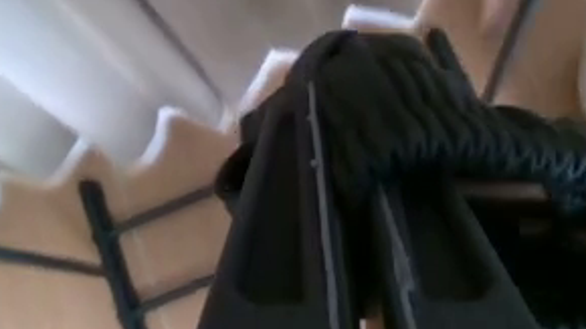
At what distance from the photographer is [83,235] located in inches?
52.91

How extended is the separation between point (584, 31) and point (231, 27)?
706mm

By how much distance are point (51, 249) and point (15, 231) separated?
0.10m

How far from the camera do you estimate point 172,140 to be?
1.36 m

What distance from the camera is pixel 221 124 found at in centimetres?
134.3

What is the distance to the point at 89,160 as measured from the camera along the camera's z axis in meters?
1.37

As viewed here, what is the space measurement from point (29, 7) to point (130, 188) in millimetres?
554

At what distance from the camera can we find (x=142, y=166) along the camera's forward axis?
53.47 inches

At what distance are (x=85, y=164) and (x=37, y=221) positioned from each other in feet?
0.51

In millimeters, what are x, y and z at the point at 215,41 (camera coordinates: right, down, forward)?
(-130, -207, 1102)

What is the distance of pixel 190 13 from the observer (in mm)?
987

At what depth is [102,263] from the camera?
129.8 centimetres

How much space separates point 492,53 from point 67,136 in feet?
2.80

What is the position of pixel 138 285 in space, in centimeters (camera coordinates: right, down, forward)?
(-30.1, 23.6, 130.3)

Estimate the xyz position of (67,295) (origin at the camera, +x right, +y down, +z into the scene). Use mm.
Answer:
(-449, 261, 1327)

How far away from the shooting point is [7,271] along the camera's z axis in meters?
1.36

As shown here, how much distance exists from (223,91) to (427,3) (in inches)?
18.04

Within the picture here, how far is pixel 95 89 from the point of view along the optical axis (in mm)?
1110
